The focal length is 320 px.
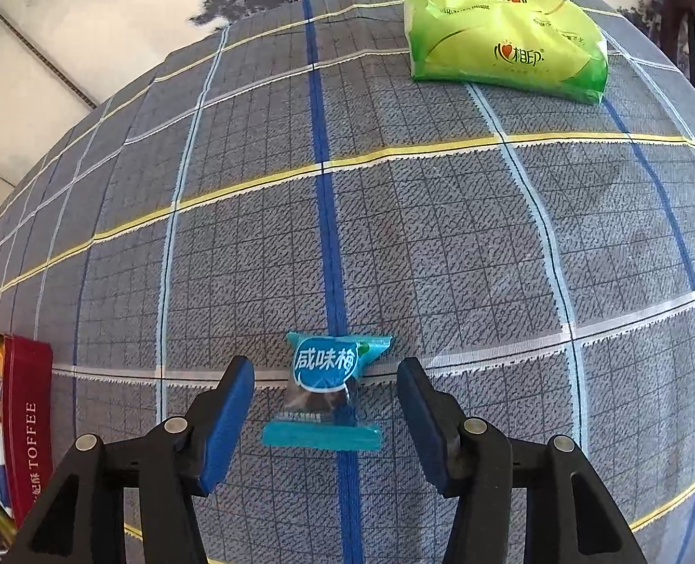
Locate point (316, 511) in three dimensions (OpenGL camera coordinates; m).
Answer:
(-0.012, -0.101, -0.113)

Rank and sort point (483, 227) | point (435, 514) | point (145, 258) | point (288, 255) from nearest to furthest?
point (435, 514)
point (483, 227)
point (288, 255)
point (145, 258)

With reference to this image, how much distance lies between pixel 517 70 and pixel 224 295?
8.41 inches

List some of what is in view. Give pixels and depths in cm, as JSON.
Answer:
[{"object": "green pack", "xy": [504, 38], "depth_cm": 12.6}, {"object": "blue candy", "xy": [330, 386], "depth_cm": 10.9}, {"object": "checked tablecloth", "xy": [426, 220], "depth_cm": 14.2}]

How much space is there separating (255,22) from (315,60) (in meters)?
0.16

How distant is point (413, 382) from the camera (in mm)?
99

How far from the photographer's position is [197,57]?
271 millimetres

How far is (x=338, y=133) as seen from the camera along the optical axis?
175mm

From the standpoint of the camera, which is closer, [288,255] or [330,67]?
[288,255]

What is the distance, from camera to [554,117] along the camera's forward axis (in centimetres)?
14.7

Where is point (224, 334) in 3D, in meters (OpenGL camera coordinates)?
(-0.061, -0.027, -0.150)

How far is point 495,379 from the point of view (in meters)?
0.12

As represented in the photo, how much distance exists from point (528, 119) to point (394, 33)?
0.446ft

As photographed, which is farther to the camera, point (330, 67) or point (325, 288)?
point (330, 67)

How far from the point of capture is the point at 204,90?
0.770 feet

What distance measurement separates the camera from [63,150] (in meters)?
0.32

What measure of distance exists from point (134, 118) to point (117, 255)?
0.18 metres

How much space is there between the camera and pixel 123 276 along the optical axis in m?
0.18
